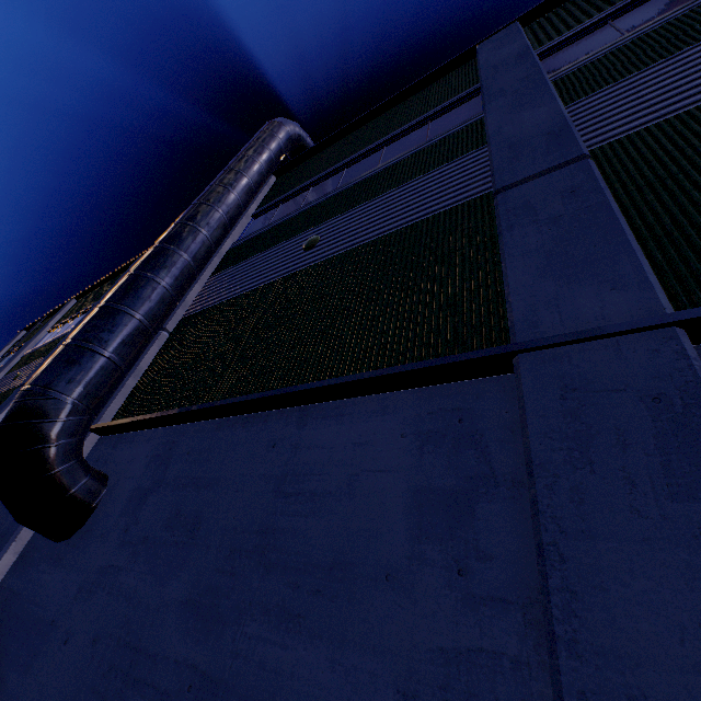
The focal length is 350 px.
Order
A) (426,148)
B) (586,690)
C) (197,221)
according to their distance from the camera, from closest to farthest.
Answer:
1. (586,690)
2. (426,148)
3. (197,221)

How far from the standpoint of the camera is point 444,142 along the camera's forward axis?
6.52 m

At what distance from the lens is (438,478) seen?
259 cm

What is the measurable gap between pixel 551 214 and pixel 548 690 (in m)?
3.59

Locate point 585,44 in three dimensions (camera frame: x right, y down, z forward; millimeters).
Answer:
(4216, -5493, 6289)

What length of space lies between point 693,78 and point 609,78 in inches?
48.3

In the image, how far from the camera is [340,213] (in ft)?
23.2

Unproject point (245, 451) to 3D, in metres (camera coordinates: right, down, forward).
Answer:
(-1.18, 1.14, 3.94)

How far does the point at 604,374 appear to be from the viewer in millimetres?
2230

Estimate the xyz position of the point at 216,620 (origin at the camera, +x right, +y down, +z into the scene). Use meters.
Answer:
(-1.08, 2.17, 2.82)

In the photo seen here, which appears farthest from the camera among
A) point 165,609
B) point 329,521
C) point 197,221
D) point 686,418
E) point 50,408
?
point 197,221

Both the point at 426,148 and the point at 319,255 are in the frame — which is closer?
the point at 319,255

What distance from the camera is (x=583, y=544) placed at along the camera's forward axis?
177cm

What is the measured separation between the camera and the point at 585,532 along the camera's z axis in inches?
70.5

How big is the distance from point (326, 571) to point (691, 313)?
295 centimetres

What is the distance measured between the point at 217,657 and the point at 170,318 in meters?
6.92

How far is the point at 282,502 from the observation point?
3.22 metres

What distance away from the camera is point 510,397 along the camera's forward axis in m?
2.69

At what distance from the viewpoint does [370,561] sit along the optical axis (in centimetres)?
247

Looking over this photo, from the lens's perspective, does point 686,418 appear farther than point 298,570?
No

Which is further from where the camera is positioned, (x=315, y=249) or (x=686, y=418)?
(x=315, y=249)

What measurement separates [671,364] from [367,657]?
99.5 inches

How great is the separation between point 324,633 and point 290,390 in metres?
2.10
